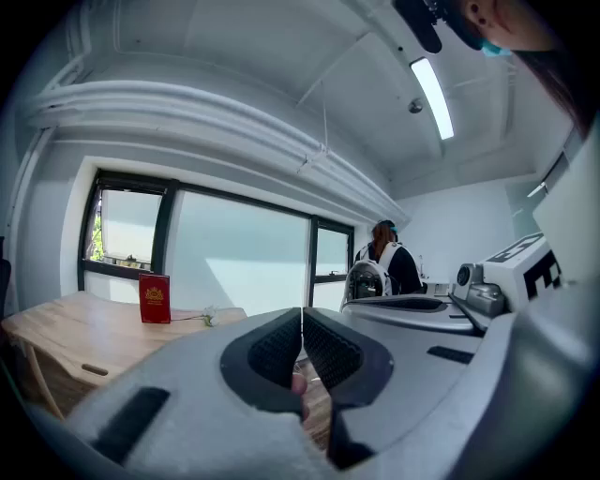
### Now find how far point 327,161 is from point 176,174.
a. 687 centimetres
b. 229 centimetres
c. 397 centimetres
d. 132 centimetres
d. 132 centimetres

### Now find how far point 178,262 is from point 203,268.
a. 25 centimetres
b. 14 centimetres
a. 25 centimetres

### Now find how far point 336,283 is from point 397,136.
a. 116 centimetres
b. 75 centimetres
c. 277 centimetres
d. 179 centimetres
c. 277 centimetres

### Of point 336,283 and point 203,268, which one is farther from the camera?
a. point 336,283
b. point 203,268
a. point 336,283

